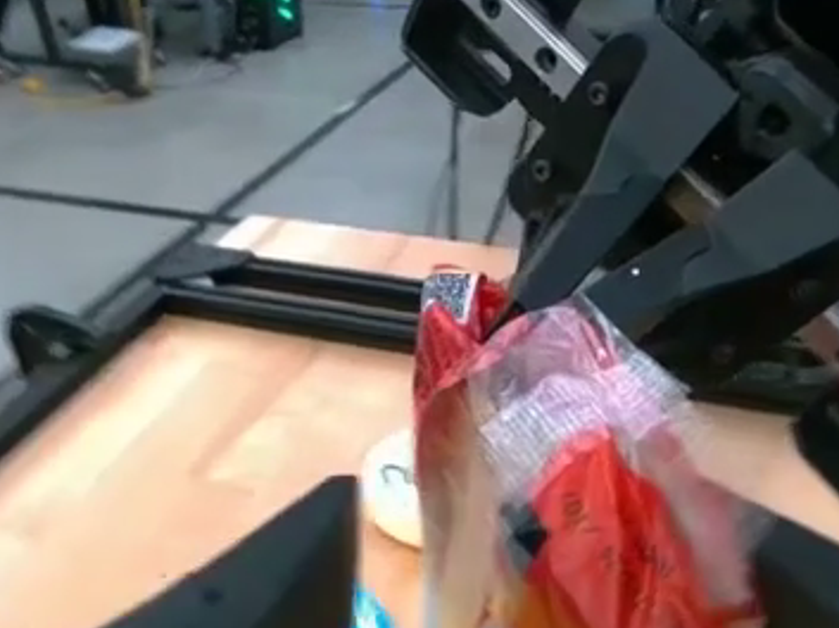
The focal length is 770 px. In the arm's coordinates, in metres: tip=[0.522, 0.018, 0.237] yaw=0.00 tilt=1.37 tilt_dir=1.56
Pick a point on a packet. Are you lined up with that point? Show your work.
Packet: pixel (597, 553)
Where the gripper would land if lowered vertically: (509, 502)
Gap right in the image ≈ 0.008 m
Gap up in the image ≈ -0.022 m
Image right, in the arm's axes = (cos(yaw), sin(yaw)) = (cos(0.00), sin(0.00)) = (1.000, 0.000)
Image up, in the arm's axes = (-sin(yaw), cos(yaw)) = (0.000, 1.000)
Move = gap right × image right + gap up × image up = 0.008 × (1.000, 0.000) + (-0.022) × (0.000, 1.000) = (0.008, -0.022) m
New position = tip + move = (0.522, 0.018) + (0.008, -0.022) = (0.530, -0.004) m
Distance to move = √(0.008² + (-0.022)²) = 0.023 m
Lined up (within 0.02 m)? 0.023 ≥ 0.02, so no
